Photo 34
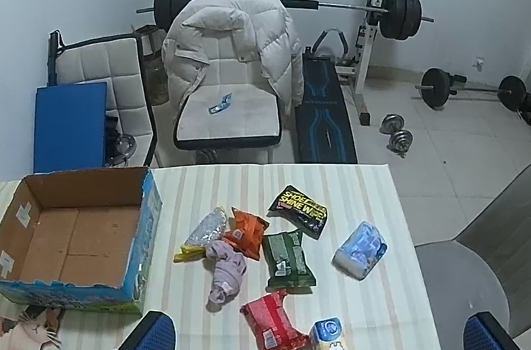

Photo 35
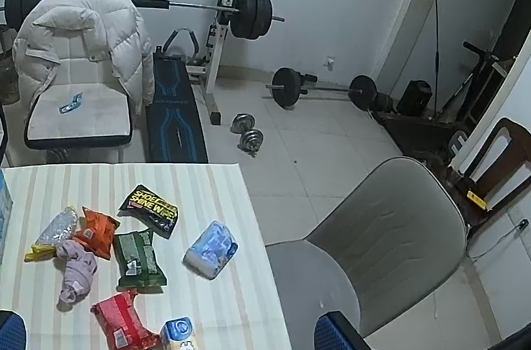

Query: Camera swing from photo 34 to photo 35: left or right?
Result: Right.
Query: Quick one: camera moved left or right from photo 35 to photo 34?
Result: Left.
